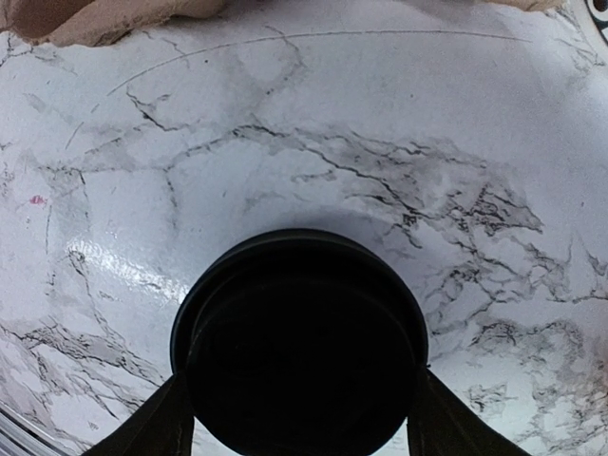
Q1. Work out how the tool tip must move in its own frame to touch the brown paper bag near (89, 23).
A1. left: 5.8 cm, up: 10.9 cm, forward: 2.2 cm

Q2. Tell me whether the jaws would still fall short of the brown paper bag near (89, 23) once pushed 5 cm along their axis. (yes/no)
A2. no

